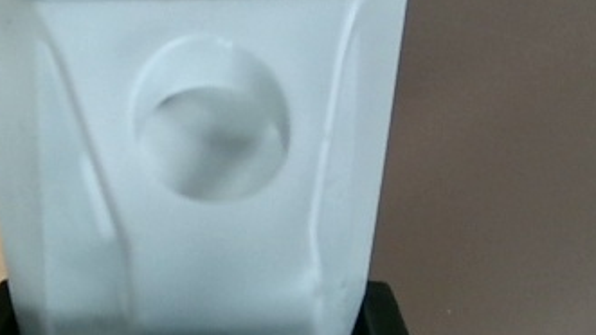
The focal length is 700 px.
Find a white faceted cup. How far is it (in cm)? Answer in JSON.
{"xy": [186, 114], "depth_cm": 11.4}
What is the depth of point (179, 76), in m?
0.110
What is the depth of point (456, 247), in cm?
43.7
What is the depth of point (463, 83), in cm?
42.9
